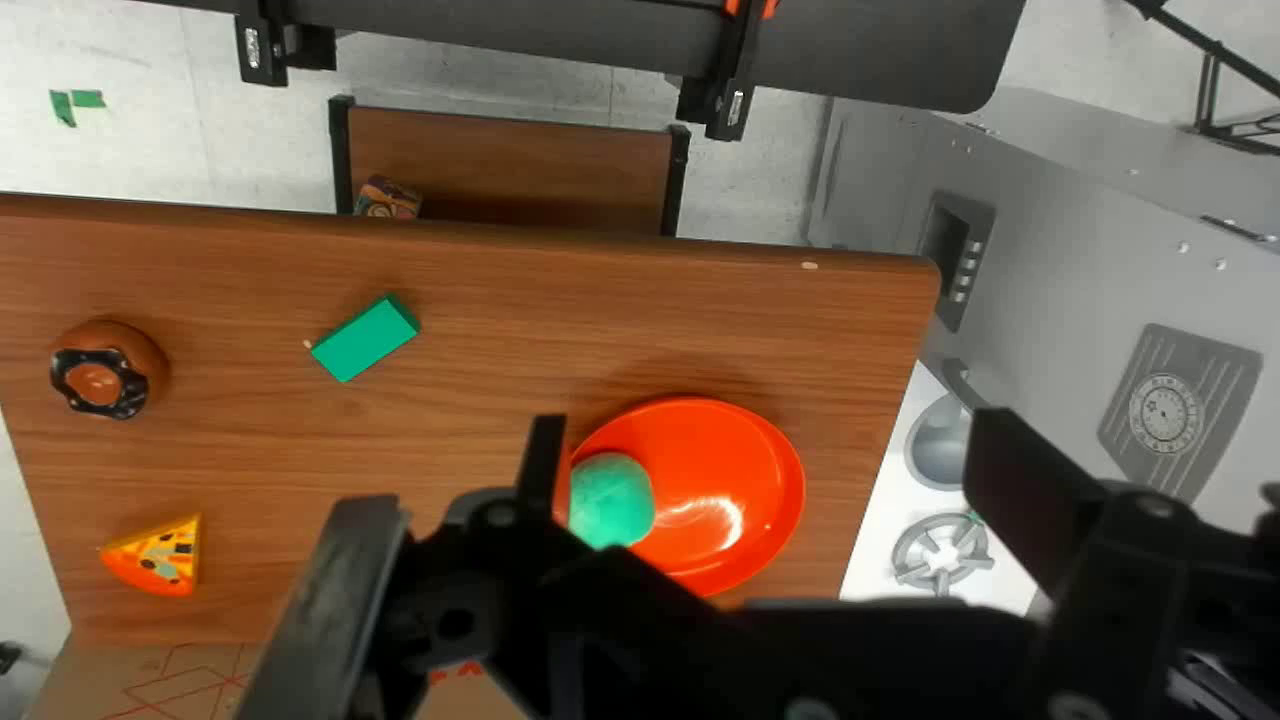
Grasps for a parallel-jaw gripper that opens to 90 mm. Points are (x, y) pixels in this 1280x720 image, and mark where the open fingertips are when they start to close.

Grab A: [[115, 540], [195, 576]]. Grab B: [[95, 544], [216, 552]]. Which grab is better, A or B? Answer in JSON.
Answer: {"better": "B", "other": "too_narrow"}

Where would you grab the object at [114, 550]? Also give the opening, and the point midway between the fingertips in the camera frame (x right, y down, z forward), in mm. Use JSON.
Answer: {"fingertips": [[140, 515], [209, 591]], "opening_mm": 78, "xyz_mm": [-331, 136, 519]}

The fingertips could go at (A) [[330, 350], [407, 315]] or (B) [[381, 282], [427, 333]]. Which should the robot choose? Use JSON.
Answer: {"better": "B", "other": "too_narrow"}

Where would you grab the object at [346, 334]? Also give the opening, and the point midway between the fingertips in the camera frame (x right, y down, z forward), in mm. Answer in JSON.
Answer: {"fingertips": [[338, 303], [396, 362]], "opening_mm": 50, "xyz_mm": [-170, -18, 452]}

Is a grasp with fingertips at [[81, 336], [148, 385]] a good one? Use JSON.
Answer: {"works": false, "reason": "too_narrow"}

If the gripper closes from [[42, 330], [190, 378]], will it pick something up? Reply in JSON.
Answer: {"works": true}

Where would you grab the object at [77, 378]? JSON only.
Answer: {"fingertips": [[51, 315], [174, 404]]}

